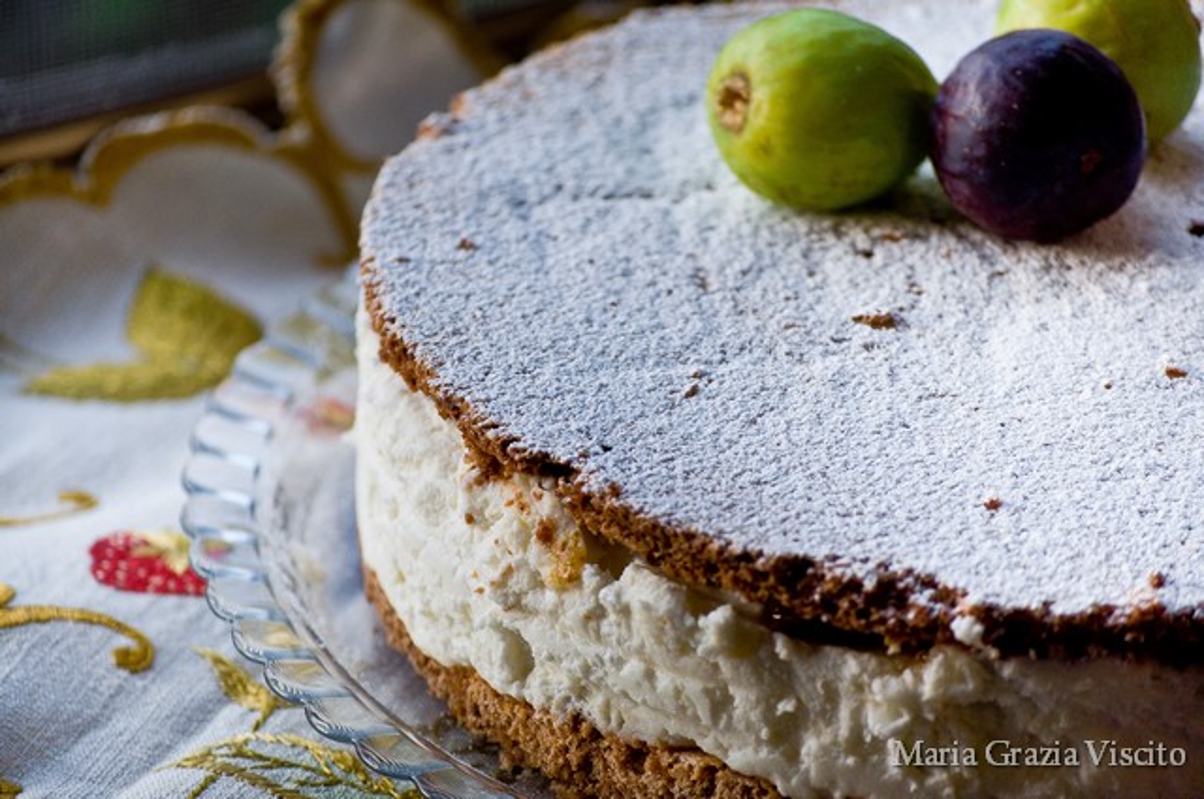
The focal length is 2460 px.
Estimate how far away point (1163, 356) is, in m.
0.498
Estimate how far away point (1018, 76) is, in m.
0.509
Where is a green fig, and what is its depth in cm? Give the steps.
Position in the image: (819, 109)
Endpoints: (708, 93), (928, 125)
Apparent size = √((928 - 708)² + (125 - 93)²) = 222 px
Physical size ≈ 4.8 cm
Distance = focal length × physical size / apparent size = 2460 × 4.8 / 222 = 53.2 cm
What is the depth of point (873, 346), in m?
0.502
